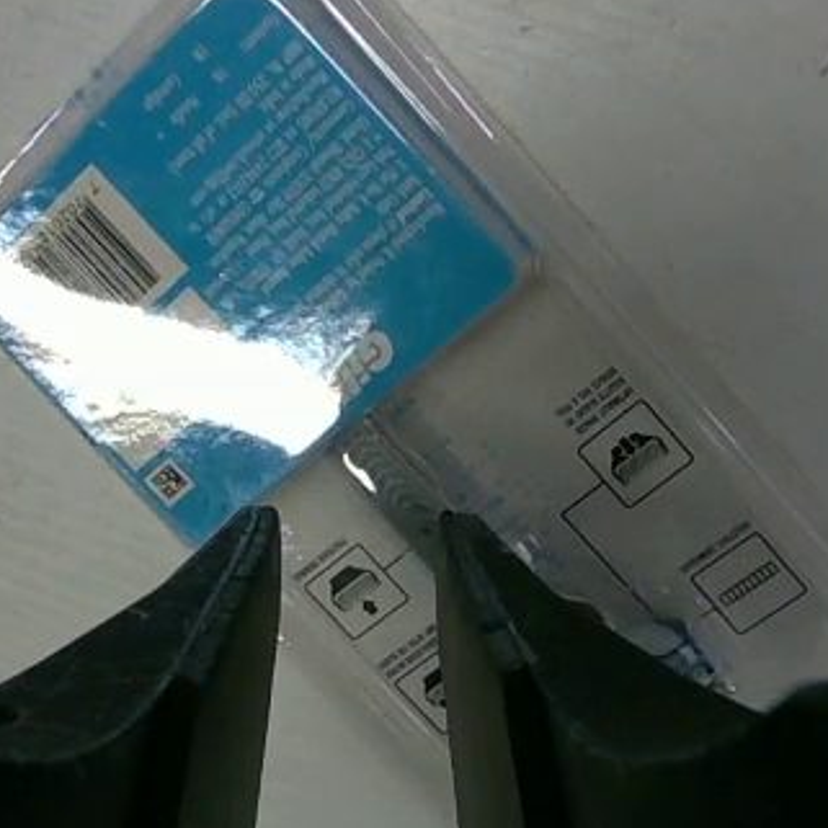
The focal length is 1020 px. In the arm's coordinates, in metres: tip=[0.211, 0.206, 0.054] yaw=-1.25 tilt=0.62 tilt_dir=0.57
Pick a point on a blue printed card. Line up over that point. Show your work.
Blue printed card: pixel (241, 256)
Going straight down, the gripper lands at: (389, 404)
Error right in the picture ≈ -0.023 m
Error up in the picture ≈ 0.032 m
Picture right, in the arm's axes = (cos(yaw), sin(yaw)) = (cos(-1.25), sin(-1.25)) = (0.315, -0.949)
Picture up, in the arm's axes = (-sin(yaw), cos(yaw)) = (0.949, 0.315)
Move = error right × picture right + error up × picture up = -0.023 × (0.315, -0.949) + 0.032 × (0.949, 0.315) = (0.023, 0.032) m
New position = tip + move = (0.211, 0.206) + (0.023, 0.032) = (0.234, 0.238) m
Distance to move = √(0.023² + 0.032²) = 0.039 m
Lined up already (within 0.02 m)? 0.039 ≥ 0.02, so no
